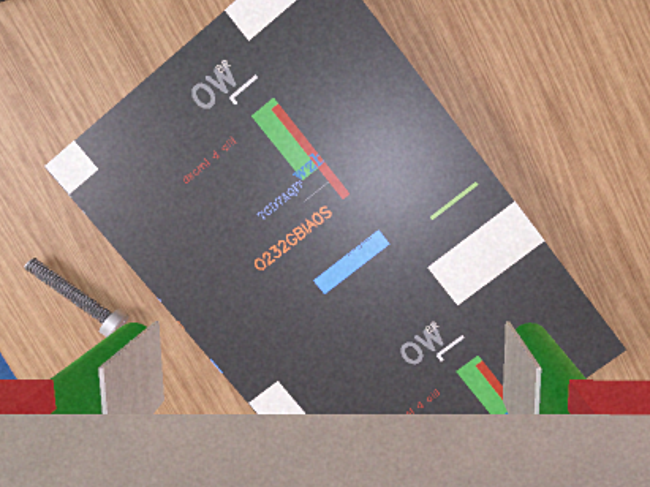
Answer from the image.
Going by depth from the camera, is the bolt seen at (78, 298) the nearer one relative to the book seen at (323, 214)?
Answer: No.
depth check: point (200, 369) vs point (502, 405), which is farther
Answer: Point (200, 369).
Distance, the bolt seen at (78, 298) to the book seen at (323, 214)? Give it in centimetres.
Answer: 13.8 centimetres.
Let me know whether point (521, 201) is farther from the camera than 12 centimetres.
Answer: Yes.
